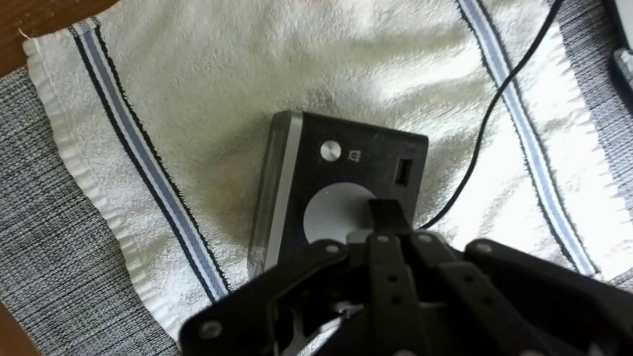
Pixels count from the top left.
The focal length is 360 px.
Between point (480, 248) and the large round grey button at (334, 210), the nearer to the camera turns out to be point (480, 248).
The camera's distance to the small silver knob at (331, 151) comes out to 17.1 centimeters.
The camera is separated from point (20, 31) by 22.4 centimeters.
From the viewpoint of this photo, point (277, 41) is 22.6 centimeters away.
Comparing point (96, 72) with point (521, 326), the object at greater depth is point (96, 72).
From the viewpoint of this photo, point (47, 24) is 22.4 centimeters away.
